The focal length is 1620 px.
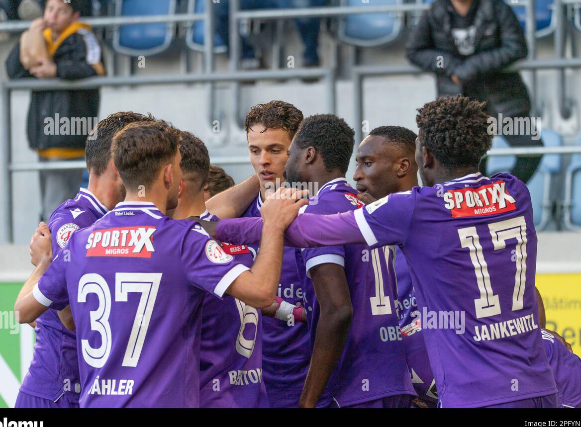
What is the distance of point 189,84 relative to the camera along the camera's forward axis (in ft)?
49.4

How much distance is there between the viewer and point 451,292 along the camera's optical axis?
17.6 ft

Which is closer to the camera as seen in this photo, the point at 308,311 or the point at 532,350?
the point at 532,350

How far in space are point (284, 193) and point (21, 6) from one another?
8.72m

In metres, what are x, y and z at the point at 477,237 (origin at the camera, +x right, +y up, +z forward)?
(0.63, -0.08, 5.40)

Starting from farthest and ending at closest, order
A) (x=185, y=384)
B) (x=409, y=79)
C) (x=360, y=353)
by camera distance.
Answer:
(x=409, y=79) > (x=360, y=353) > (x=185, y=384)

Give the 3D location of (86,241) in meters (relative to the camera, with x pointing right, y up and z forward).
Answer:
(-0.66, -0.09, 5.23)

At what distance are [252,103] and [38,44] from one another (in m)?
2.19

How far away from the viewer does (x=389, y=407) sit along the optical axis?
6.21 meters

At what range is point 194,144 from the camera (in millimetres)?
6032

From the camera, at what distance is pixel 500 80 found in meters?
11.3

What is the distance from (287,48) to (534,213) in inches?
180

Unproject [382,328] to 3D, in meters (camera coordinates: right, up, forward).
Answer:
(0.36, -0.45, 6.29)

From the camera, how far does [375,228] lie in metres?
5.39

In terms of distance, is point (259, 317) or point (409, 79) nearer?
point (259, 317)

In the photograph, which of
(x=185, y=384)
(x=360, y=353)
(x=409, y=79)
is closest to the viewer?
(x=185, y=384)

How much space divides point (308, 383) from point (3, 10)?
30.9 ft

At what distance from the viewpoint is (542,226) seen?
12.3m

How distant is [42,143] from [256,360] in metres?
6.61

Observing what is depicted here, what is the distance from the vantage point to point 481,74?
36.9ft

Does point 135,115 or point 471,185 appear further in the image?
point 135,115

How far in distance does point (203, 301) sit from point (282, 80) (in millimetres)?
8641

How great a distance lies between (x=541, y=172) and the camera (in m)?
13.4
